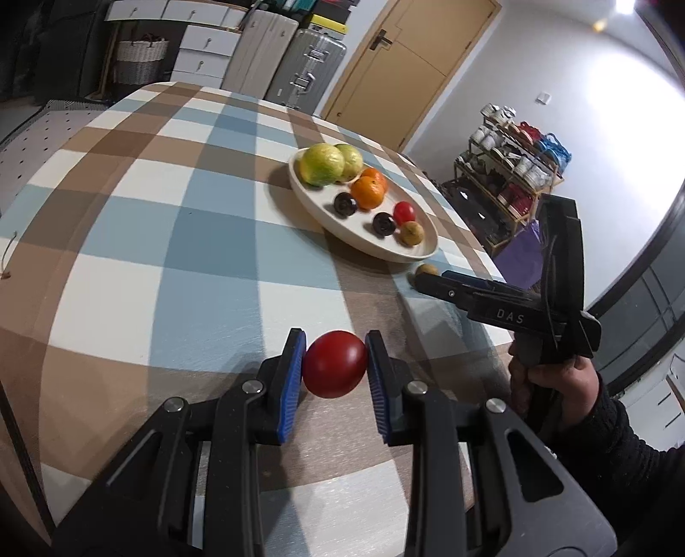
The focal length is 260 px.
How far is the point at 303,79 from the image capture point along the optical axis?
1534 millimetres

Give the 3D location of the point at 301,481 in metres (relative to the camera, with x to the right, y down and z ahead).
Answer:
(-0.021, 0.129, 0.120)

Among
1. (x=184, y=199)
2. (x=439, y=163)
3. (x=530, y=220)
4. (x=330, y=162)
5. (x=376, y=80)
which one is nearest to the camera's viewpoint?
(x=184, y=199)

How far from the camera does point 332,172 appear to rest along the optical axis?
0.33 m

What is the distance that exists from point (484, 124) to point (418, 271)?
7.011 ft

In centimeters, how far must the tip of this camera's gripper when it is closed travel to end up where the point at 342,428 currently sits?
8.1

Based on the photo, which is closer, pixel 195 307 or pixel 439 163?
pixel 195 307

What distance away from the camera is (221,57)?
4.232 feet

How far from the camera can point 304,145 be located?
0.47 m

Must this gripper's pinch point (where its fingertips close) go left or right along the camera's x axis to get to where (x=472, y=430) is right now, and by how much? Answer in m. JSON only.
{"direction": "right", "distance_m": 0.041}

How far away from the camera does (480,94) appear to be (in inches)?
83.19

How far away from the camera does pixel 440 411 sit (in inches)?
2.40

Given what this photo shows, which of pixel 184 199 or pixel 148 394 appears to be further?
pixel 184 199

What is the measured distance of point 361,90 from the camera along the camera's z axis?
2360 mm

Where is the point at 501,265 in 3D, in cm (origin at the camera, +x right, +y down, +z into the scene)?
(115.7, -2.5, 158.0)

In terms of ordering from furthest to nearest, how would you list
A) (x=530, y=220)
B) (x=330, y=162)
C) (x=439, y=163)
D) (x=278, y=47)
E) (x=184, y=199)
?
1. (x=439, y=163)
2. (x=530, y=220)
3. (x=278, y=47)
4. (x=330, y=162)
5. (x=184, y=199)

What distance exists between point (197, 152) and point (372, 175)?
265 mm

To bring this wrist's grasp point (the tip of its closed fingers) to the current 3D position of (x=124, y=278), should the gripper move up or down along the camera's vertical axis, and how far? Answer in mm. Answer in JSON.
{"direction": "up", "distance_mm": 27}

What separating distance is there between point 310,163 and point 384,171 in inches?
12.71

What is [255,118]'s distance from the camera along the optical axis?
18.28 inches

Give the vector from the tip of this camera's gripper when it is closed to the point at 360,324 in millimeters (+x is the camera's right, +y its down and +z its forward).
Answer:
(23, 15, 103)

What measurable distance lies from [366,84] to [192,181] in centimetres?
282.9

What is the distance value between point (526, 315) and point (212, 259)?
0.26 metres

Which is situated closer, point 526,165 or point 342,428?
point 342,428

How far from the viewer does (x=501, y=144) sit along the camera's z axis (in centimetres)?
157.9

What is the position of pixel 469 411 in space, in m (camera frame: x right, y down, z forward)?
(0.041, 0.043, 0.064)

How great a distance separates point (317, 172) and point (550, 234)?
0.27 m
